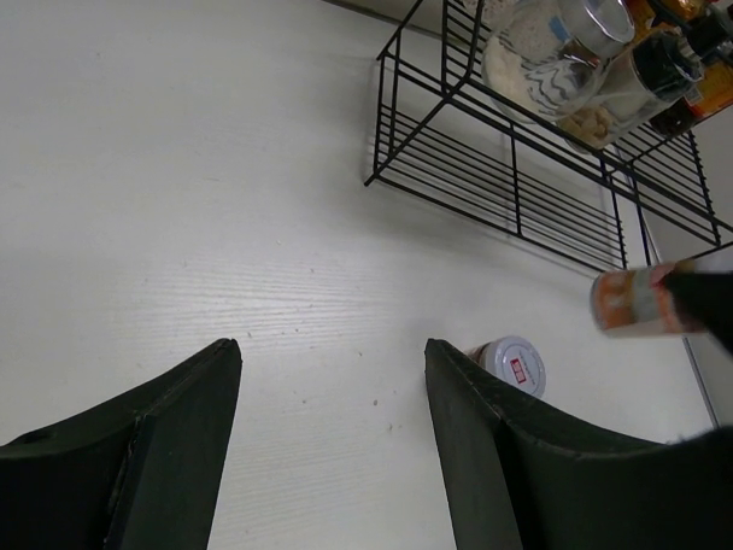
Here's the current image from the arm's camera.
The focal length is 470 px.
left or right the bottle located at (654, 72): right
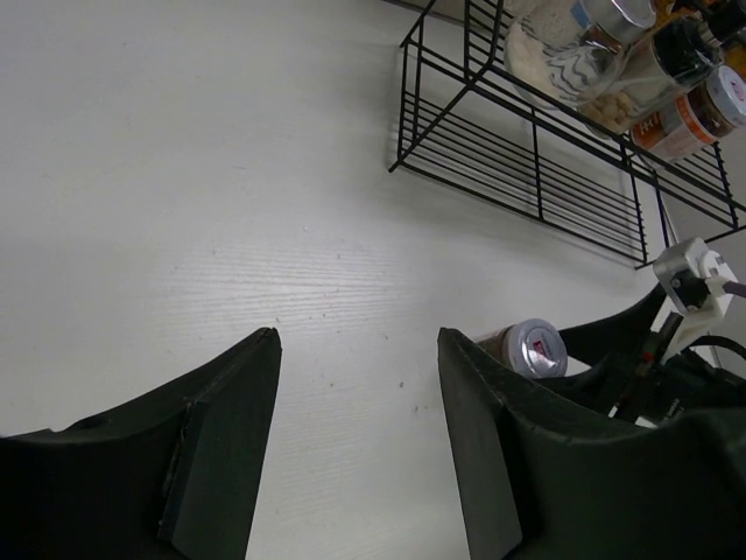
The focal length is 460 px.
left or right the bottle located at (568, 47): right
